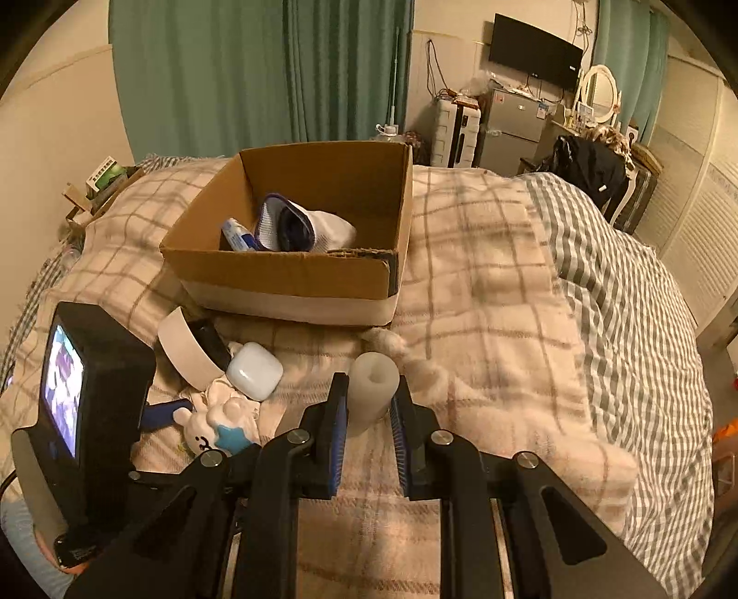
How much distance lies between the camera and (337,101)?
178.3 cm

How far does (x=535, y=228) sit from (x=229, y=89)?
64.34 inches

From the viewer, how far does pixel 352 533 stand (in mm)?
111

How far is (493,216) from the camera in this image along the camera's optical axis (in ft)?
0.970

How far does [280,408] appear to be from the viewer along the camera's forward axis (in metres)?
0.218

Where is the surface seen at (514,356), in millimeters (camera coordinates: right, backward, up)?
(106, -188, -35)

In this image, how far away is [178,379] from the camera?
22.6 cm

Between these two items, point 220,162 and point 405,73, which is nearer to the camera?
point 220,162

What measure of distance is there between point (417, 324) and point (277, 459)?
0.207m

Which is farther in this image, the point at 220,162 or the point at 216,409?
the point at 220,162

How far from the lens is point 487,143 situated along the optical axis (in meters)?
1.517

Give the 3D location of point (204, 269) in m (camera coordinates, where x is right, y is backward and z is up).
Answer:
(-0.141, -0.212, 0.034)

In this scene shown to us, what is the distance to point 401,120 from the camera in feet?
6.046

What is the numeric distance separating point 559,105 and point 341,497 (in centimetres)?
250.0

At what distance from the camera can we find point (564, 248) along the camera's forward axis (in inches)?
10.20

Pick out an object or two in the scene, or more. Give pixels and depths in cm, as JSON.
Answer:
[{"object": "white plastic tube", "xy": [372, 392], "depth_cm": 10.0}]

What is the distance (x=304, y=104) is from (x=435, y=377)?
241.5cm
